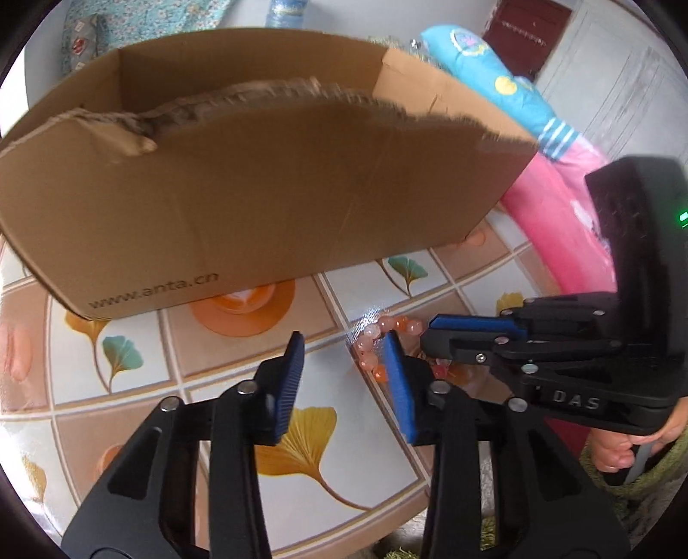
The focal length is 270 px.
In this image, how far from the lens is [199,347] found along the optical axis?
0.12m

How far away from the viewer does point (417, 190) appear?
0.416ft

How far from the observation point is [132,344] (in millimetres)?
104

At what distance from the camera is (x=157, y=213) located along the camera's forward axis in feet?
0.24

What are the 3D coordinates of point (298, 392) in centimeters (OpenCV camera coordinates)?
(-2.4, 6.0, 12.1)

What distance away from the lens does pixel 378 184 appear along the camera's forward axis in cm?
11.1

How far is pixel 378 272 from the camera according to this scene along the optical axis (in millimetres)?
178

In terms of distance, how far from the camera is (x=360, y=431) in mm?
117

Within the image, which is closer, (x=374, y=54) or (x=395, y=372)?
(x=395, y=372)

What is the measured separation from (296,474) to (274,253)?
0.358 feet

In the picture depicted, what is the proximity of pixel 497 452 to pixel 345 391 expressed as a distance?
0.278ft

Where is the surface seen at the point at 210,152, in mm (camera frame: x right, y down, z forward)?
(-40, -36, 65)

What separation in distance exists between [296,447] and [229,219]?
107mm

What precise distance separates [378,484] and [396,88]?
34.5 cm

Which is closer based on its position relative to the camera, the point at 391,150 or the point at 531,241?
the point at 391,150

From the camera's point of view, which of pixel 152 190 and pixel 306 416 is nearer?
pixel 152 190

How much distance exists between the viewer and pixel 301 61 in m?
0.21

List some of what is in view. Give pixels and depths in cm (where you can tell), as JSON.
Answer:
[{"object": "table", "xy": [366, 452], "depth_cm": 11.1}, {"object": "blue pillow", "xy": [486, 78], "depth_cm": 45.6}, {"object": "bracelet", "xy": [372, 340]}, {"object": "pink blanket", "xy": [559, 207], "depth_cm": 28.1}, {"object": "torn cardboard box", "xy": [258, 194], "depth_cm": 8.9}]
